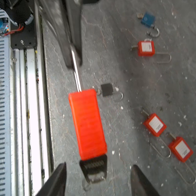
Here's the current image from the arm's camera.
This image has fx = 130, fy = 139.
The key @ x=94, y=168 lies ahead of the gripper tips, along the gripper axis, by 6 mm.
